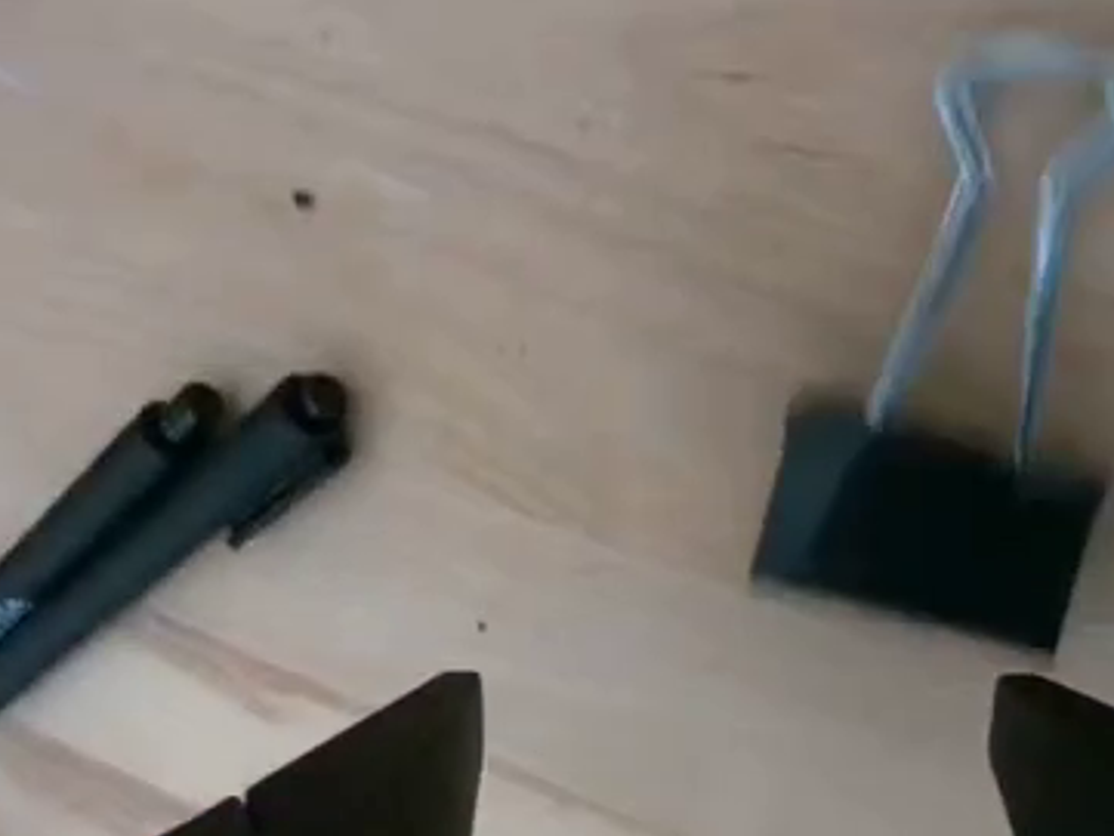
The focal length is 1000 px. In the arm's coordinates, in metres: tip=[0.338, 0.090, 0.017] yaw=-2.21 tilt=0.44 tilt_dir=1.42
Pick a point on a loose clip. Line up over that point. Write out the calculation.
Loose clip: pixel (930, 525)
Going straight down, the gripper lands at: (796, 594)
Offset right in the image ~ 0.015 m
Offset up in the image ~ 0.018 m
Image right, in the arm's axes = (cos(yaw), sin(yaw)) = (cos(-2.21), sin(-2.21)) = (-0.597, -0.803)
Image up, in the arm's axes = (-sin(yaw), cos(yaw)) = (0.803, -0.597)
Move = offset right * image right + offset up * image up = 0.015 * (-0.597, -0.803) + 0.018 * (0.803, -0.597) = (0.005, -0.023) m
Target = tip + move = (0.338, 0.090) + (0.005, -0.023) = (0.343, 0.067) m
Distance to move = sqrt(0.005**2 + (-0.023)**2) = 0.024 m
Lined up before the move (within 0.02 m)? 0.024 >= 0.02, so no
